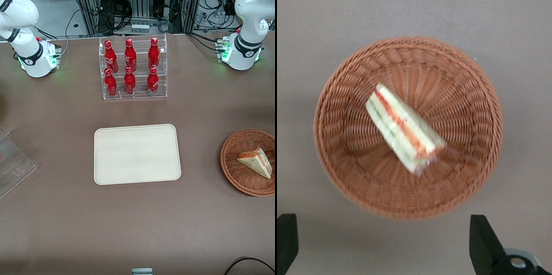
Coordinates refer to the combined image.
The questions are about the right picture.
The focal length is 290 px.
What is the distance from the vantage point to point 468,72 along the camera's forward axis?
434 millimetres

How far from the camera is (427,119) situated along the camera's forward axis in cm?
48.6

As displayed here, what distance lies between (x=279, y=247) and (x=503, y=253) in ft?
0.309

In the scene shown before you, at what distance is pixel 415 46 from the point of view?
0.417m

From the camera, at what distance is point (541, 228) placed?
570mm

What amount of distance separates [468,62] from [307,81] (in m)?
0.268

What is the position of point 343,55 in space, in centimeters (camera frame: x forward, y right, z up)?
(47.7, -11.8, 13.5)

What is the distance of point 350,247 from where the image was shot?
57.2 cm

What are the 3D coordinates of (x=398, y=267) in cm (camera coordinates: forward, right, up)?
(58.7, -3.2, -25.6)

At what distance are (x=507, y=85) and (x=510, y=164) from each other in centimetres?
14.2

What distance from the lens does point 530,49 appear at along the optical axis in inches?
18.90

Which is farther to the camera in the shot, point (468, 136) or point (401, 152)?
point (468, 136)

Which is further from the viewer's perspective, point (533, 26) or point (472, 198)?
point (472, 198)

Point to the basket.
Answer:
(345, 166)

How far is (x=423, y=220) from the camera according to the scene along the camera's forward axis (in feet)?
1.838

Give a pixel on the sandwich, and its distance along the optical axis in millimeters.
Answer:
(404, 128), 409 millimeters

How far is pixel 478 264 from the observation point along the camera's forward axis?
13.3 cm

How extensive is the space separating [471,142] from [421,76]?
140 mm
